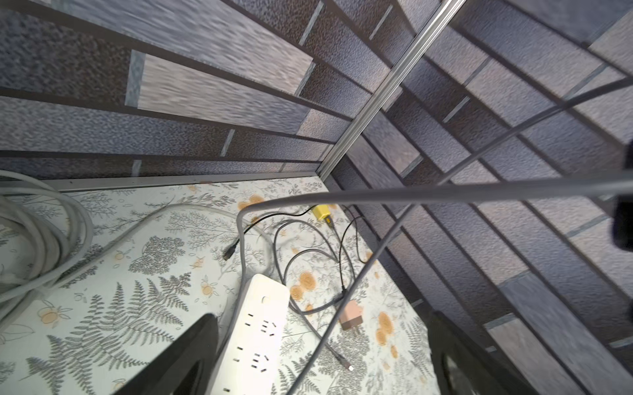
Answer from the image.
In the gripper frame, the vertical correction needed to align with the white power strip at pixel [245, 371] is 9 in down.
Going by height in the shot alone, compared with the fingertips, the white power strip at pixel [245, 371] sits lower.
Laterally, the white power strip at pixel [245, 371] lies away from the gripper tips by 4 in to the left.
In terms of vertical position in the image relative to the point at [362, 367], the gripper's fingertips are further up.
